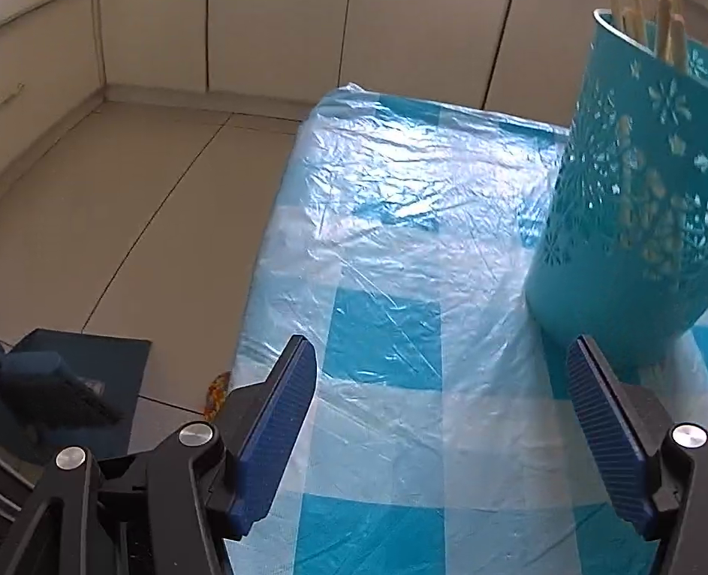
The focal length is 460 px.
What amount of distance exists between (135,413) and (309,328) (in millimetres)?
533

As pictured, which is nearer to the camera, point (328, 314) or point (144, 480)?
point (144, 480)

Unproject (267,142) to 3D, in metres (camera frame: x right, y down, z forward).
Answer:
(-0.229, -0.360, 1.129)

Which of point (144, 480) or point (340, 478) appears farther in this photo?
point (340, 478)

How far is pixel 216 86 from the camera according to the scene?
3.738 feet

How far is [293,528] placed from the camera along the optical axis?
0.158 metres

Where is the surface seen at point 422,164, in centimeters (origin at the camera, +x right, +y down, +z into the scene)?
(5.0, -9.1, 33.0)

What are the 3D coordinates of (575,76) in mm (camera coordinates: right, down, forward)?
(526, -507, 937)

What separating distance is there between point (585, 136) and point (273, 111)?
1129 millimetres

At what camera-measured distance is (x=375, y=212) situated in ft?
0.946

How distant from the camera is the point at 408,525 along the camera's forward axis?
0.533 feet

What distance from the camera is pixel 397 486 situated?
0.175m

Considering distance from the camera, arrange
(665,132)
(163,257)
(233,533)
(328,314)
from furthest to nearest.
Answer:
(163,257)
(328,314)
(665,132)
(233,533)

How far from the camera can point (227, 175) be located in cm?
102.4

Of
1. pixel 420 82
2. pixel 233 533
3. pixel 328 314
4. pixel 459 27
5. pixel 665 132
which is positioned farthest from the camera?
pixel 420 82

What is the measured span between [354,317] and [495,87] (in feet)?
3.232

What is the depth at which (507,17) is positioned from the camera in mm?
877

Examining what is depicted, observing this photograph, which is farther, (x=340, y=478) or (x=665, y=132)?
(x=340, y=478)

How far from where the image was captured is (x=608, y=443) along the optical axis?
83 millimetres

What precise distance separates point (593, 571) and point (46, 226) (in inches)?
42.50

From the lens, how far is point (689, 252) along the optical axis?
0.148 m

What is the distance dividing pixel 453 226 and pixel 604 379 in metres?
0.204

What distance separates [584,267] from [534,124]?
24.8 centimetres
